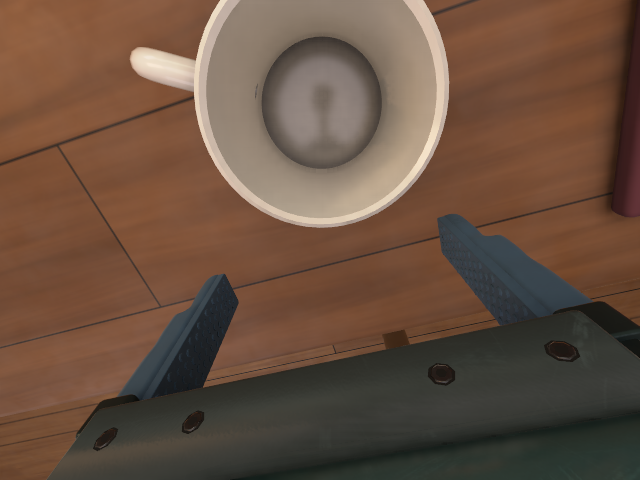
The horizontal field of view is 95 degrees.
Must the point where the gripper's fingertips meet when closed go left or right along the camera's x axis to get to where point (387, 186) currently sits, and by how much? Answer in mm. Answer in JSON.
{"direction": "right", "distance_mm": 22}

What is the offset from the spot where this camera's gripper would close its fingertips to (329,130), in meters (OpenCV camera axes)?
(0.000, -0.081, 0.034)

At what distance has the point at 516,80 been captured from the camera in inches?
7.07

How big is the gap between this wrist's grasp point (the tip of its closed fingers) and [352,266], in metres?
0.09

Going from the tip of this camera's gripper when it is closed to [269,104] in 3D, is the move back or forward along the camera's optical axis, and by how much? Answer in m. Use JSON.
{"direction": "forward", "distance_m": 0.028}

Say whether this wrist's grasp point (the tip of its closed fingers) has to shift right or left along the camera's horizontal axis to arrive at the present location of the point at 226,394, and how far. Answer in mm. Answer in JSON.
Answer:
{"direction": "left", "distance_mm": 26}

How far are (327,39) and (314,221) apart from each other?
0.386 feet

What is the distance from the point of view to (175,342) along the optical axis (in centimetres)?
11.0

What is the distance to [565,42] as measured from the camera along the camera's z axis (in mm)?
171

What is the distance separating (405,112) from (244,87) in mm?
77

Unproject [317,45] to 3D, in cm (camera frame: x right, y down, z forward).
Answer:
(-0.1, -11.1, 16.7)

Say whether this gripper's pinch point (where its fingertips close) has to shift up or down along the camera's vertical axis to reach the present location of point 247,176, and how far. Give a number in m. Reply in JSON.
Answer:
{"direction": "up", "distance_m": 0.038}

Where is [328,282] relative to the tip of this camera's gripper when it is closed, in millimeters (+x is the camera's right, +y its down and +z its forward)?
(1, 23, 89)

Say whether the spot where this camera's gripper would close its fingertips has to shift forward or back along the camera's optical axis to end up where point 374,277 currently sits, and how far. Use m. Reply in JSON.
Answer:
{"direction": "forward", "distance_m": 0.087}

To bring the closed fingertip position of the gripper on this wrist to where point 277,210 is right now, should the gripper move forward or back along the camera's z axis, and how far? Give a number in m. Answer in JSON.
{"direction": "back", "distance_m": 0.037}

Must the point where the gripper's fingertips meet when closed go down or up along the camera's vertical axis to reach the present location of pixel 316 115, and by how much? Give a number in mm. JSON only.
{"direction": "up", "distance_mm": 89}

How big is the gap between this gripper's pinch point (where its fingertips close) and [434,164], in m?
0.11

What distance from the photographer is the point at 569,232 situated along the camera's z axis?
8.72 inches

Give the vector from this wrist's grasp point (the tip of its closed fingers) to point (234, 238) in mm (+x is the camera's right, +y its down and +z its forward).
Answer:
(-71, -13, 73)

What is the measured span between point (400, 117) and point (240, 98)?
76 mm
